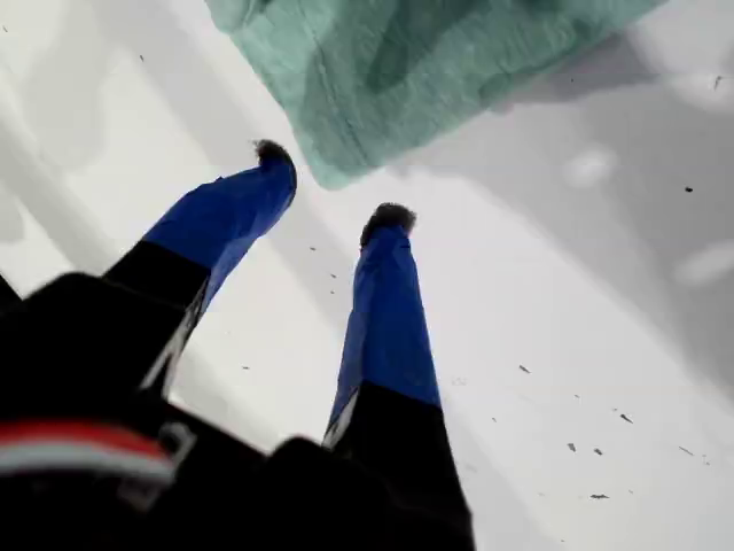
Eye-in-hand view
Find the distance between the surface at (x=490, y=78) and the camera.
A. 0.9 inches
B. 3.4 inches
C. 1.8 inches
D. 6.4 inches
D

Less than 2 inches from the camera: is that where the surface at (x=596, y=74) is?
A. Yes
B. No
B

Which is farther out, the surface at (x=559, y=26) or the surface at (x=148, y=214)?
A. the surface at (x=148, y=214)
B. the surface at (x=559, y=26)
A

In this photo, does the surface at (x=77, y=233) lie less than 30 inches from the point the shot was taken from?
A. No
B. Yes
B

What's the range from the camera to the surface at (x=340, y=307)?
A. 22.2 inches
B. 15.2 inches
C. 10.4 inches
C

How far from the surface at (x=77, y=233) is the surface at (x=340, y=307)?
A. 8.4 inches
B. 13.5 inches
A

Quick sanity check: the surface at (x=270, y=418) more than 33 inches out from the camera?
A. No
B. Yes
A

